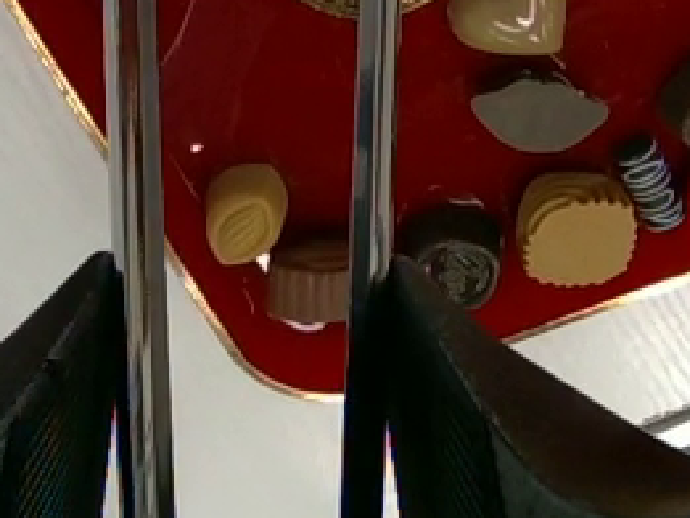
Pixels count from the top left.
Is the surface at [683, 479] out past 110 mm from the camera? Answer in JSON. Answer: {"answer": false}
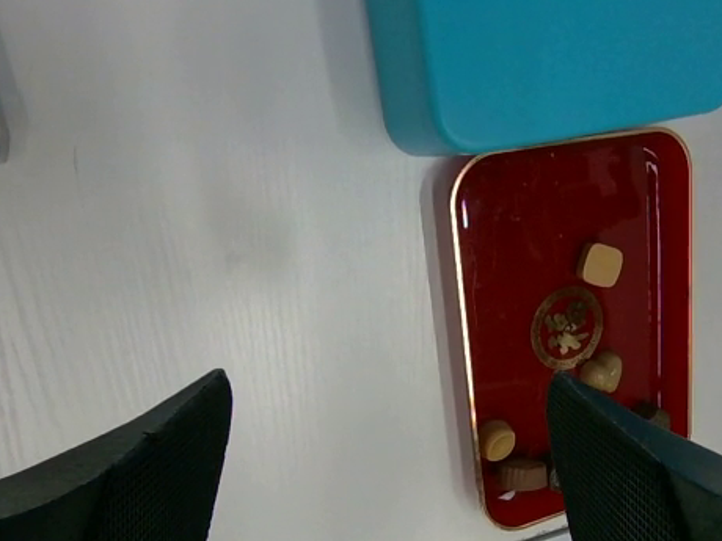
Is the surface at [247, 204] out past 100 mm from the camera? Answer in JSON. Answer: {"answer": true}
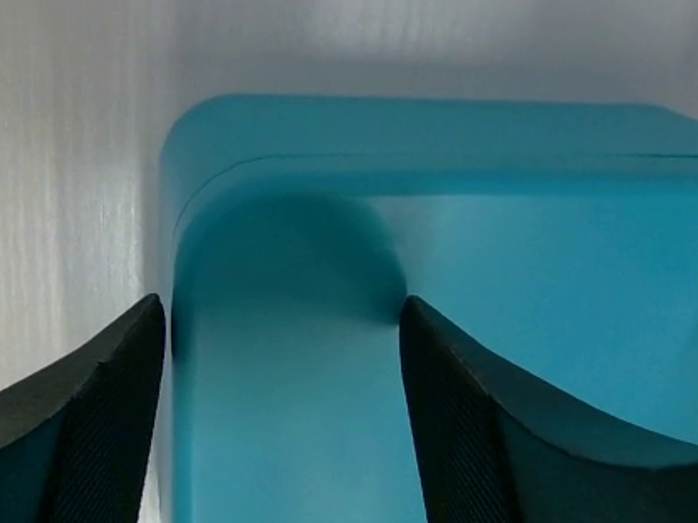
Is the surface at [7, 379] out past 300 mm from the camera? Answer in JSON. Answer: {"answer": false}
